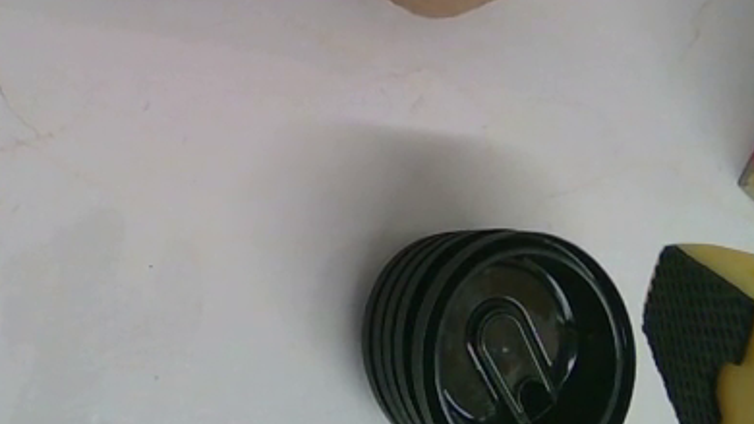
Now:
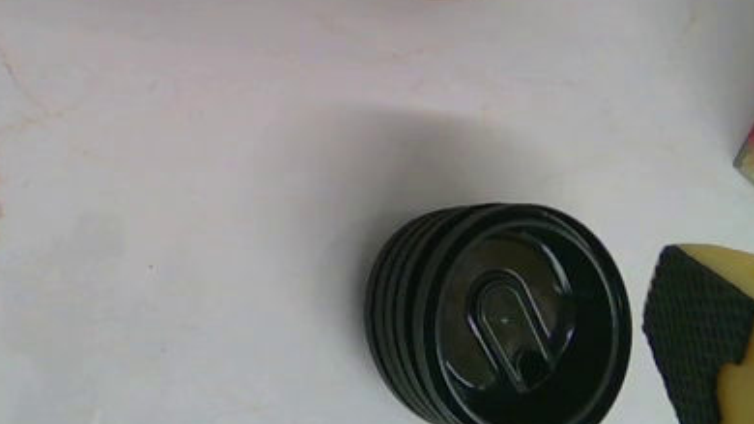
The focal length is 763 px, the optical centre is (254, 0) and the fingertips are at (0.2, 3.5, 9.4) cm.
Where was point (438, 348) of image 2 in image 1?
[437, 378]
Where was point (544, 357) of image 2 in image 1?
[545, 387]
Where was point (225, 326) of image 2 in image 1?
[220, 351]
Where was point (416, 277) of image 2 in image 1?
[416, 305]
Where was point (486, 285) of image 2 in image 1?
[486, 313]
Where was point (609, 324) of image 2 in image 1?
[613, 354]
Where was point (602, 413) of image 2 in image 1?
out of view
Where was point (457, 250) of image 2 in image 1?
[457, 278]
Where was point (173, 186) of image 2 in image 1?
[167, 205]
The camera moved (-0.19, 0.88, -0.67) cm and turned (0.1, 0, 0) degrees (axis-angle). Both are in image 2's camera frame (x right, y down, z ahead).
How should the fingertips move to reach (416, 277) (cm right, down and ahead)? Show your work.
Match in image 1: (416, 305)
Lens distortion: small
With the camera's turn undone = (416, 305) rotated by (-0.1, 0, 0) degrees = (416, 307)
Disparity in y = 307 - 277 = 30 px
Pixels from centre = 307 - 0 = 307 px
Depth = (focal length × move down - pixels from centre × move ahead) / disparity = (763 × 0.88 - 307 × (-0.67)) / 30 = (671.44 - (-205.69)) / 30 = 877.13 / 30 = 29.2 cm
Right of the camera = (x - centre x) × depth / focal length = (416 - 254) × 29.2 / 763 = 6.2 cm
Down from the camera = (y - centre y) × depth / focal length = (277 - 0) × 29.2 / 763 = 10.6 cm
Offset = (right, down, depth) - fingertips = (6.2, 10.6, 29.2) - (0.2, 3.5, 9.4) = (6.0, 7.1, 19.8) cm
Between the fingers? no
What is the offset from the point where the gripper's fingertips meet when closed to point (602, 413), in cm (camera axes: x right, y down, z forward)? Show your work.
Match in image 1: out of view, so can't triangulate
Estimated depth ≈ 28.4 cm
Right of the camera ≈ 13.1 cm
Down from the camera ≈ 15.5 cm
Offset = (right, down, depth) - fingertips = (13.1, 15.5, 28.4) - (0.2, 3.5, 9.4) = (12.9, 12.0, 19.0) cm
Between the fingers? no
